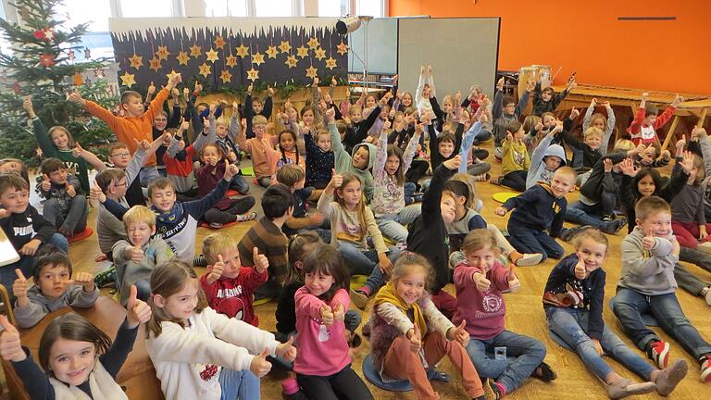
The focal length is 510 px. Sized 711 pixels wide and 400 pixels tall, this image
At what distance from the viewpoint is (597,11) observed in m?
7.76

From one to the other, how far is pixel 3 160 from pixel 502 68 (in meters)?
8.11

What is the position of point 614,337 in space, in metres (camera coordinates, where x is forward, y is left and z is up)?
(2.62, -1.33, -0.71)

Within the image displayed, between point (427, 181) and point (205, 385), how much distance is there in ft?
12.0

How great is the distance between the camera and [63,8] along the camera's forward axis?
5.95 metres

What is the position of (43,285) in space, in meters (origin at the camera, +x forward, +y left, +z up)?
(2.36, 1.44, -0.40)

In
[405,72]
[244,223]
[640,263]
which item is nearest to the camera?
[640,263]

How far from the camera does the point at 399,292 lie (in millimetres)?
2221

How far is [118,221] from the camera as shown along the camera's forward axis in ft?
10.00

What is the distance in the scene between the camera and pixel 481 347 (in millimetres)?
2465

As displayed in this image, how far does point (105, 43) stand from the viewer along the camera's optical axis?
26.0 ft

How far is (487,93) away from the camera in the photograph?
7.64 meters

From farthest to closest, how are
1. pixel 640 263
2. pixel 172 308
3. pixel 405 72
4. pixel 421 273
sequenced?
pixel 405 72
pixel 640 263
pixel 421 273
pixel 172 308

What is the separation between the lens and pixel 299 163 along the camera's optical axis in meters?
5.04

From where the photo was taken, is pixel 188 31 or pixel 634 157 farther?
pixel 188 31

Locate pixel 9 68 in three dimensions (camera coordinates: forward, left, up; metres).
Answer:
(4.85, 3.29, 1.26)

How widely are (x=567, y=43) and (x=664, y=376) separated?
713 centimetres

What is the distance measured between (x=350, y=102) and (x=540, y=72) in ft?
9.29

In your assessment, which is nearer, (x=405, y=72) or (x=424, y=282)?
(x=424, y=282)

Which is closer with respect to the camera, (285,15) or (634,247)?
(634,247)

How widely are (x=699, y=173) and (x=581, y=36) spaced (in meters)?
5.13

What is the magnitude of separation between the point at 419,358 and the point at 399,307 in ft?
0.81

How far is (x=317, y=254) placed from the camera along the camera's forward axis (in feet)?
7.06
